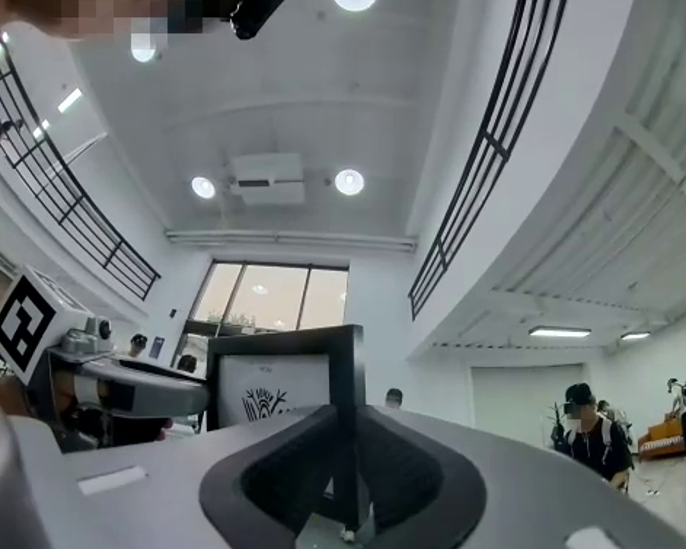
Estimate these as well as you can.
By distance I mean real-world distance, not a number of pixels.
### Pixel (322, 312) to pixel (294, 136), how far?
Around 3.30 metres

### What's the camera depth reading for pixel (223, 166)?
Around 4.00 metres

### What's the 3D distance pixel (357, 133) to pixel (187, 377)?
Around 4.04 metres

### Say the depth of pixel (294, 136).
Around 3.51 metres

